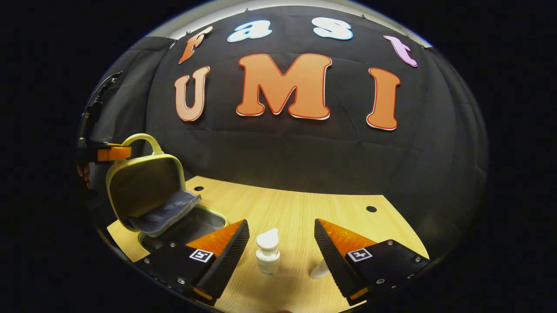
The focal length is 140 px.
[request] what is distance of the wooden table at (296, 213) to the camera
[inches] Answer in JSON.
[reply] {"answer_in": 19.5}
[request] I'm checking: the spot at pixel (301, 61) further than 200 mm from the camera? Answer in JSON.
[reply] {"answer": true}
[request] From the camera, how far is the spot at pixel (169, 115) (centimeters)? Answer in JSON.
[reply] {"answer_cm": 57.9}
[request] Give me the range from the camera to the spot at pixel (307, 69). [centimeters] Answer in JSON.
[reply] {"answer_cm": 40.5}
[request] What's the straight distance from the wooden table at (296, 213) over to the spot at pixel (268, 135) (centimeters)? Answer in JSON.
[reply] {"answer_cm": 35.6}
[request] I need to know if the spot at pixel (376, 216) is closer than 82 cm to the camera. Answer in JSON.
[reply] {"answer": true}
